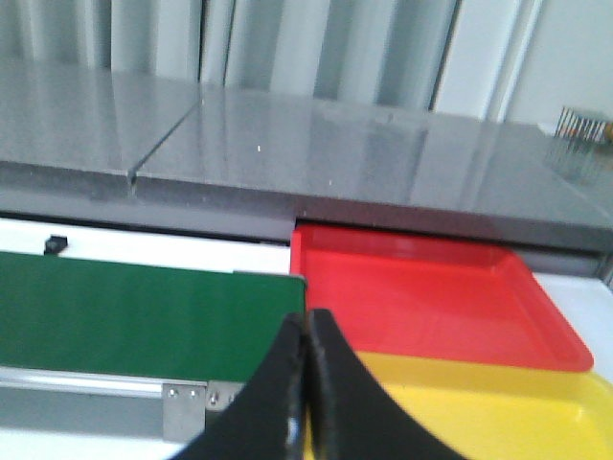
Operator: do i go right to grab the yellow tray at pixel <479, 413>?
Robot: yes
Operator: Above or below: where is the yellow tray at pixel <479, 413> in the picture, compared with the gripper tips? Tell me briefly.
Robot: The yellow tray at pixel <479, 413> appears below the gripper tips in the picture.
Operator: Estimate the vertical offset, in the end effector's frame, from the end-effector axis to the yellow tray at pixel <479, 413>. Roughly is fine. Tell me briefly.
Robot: Move 26 cm down.
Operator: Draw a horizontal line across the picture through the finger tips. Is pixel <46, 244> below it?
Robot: No.
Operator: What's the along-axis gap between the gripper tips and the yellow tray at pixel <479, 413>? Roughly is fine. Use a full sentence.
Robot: In the pointing direction, the distance still to close between the jaws and the yellow tray at pixel <479, 413> is 26 cm.
